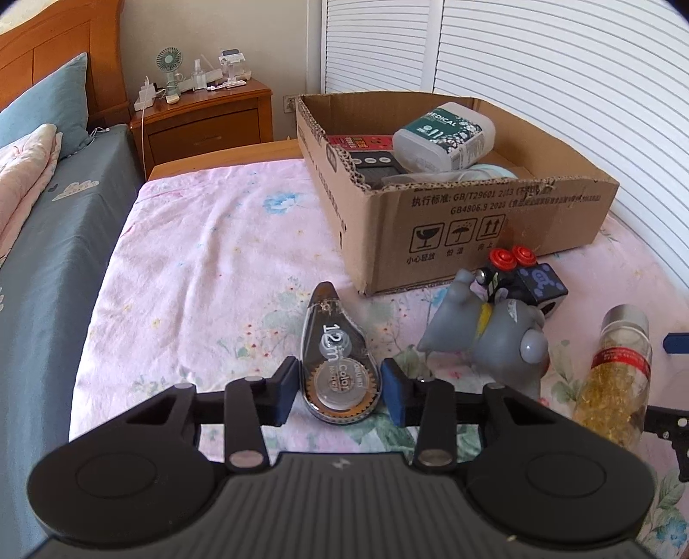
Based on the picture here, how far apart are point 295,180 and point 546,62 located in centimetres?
51.9

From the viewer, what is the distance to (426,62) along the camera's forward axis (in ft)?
2.120

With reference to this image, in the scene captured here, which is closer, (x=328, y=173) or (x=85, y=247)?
(x=328, y=173)

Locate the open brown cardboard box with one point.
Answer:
(495, 219)

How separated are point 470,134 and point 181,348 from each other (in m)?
0.279

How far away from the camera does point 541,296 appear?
16.9 centimetres

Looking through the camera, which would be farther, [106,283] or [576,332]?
[106,283]

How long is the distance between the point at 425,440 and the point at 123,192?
88.6 cm

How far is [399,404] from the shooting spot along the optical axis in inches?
4.01

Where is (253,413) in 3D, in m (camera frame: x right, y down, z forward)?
(-0.023, 0.033, 0.079)

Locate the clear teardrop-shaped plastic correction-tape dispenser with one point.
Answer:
(337,359)

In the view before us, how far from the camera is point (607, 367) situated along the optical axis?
0.122 meters

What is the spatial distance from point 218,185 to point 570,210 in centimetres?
32.2

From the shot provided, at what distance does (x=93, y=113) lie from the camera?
2.469ft

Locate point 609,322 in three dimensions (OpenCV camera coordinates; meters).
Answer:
(0.172, 0.022, 0.150)

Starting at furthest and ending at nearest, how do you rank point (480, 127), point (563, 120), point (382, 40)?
point (382, 40)
point (563, 120)
point (480, 127)

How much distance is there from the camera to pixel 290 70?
119.9 centimetres

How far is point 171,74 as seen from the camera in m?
0.853

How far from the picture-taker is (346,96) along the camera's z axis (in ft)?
1.061
